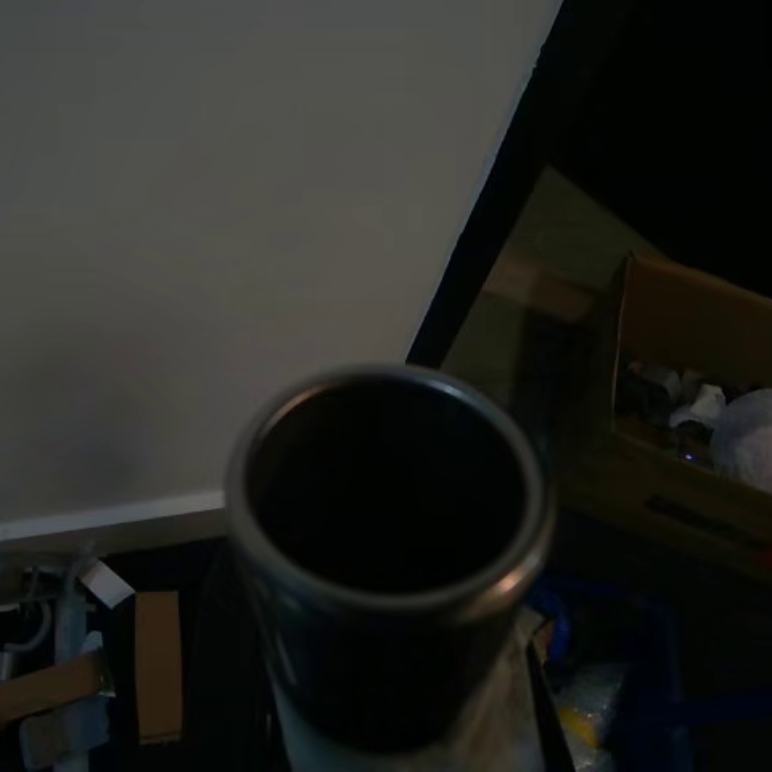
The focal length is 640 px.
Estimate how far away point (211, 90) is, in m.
0.282
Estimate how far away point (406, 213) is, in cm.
36.8
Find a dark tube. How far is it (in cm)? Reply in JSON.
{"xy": [386, 539], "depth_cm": 11.3}
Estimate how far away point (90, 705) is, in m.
0.581
